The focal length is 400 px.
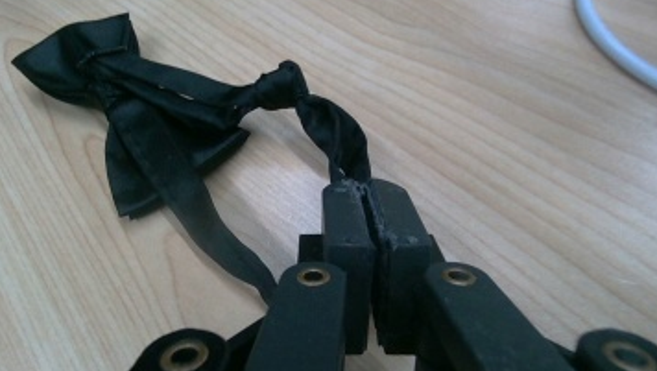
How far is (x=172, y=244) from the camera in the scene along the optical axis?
119 mm

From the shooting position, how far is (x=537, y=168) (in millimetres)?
125

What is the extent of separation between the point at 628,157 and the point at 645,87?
3.5 cm

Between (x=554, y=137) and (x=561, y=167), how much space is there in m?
0.012

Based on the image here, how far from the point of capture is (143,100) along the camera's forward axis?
0.133m

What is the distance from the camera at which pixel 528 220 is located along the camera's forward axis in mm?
116

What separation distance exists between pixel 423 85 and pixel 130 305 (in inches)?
4.78

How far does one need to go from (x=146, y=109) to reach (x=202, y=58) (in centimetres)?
5.3

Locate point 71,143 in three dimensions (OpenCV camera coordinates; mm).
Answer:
(-95, -16, 148)

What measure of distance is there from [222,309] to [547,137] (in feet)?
0.377

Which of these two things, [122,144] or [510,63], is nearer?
[122,144]

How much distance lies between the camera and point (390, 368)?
8.8cm

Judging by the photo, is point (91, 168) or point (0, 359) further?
point (91, 168)

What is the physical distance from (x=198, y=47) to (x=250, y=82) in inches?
1.39

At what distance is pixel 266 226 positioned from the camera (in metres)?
0.122

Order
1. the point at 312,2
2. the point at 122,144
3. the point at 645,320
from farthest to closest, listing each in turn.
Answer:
the point at 312,2
the point at 122,144
the point at 645,320

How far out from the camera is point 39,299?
113mm

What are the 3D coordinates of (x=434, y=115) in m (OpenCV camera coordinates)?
(0.037, -0.025, 0.141)

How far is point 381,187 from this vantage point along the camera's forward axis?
3.75 inches

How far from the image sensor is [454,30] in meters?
0.167

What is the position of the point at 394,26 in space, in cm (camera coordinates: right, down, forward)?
(2.8, -6.8, 17.2)

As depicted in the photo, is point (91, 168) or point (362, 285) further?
point (91, 168)

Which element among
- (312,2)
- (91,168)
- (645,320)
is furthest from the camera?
(312,2)
